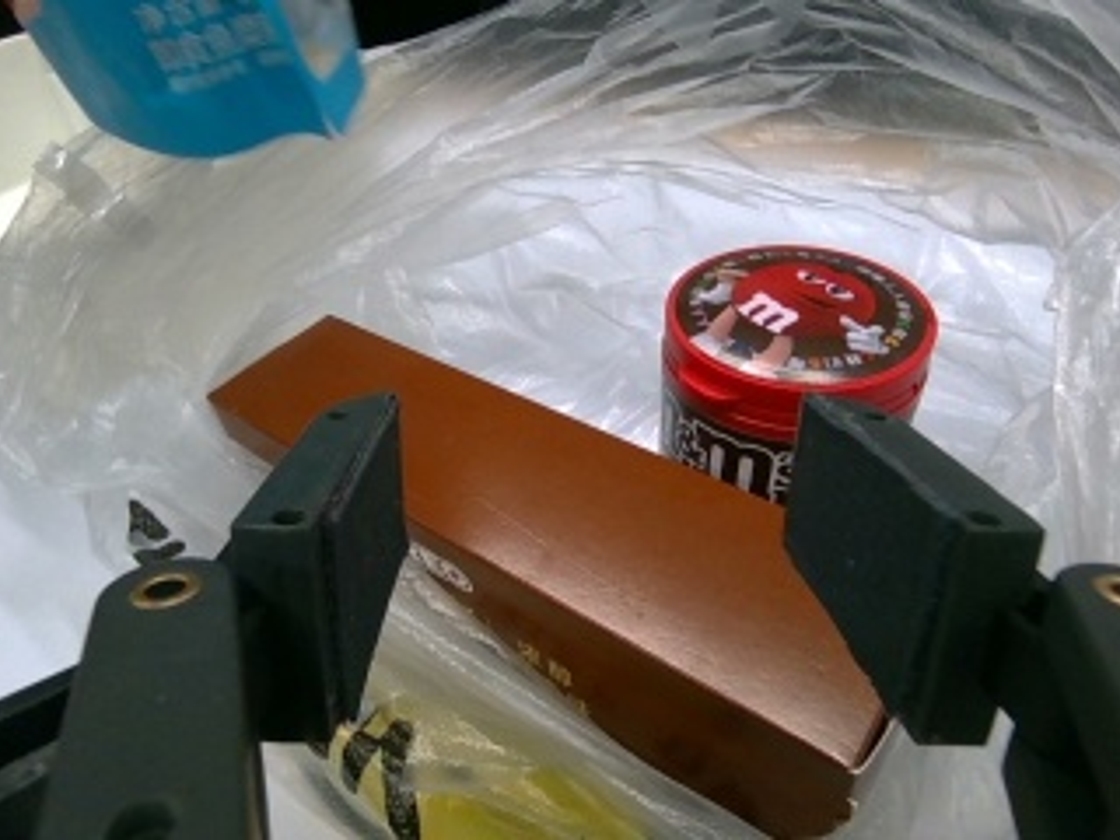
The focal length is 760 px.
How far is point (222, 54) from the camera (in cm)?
16.4
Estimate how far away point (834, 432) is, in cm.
9.4
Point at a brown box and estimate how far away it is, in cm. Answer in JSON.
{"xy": [561, 540], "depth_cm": 16.5}
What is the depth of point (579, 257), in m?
0.324
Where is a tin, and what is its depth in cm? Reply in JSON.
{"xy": [796, 351], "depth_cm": 17.5}
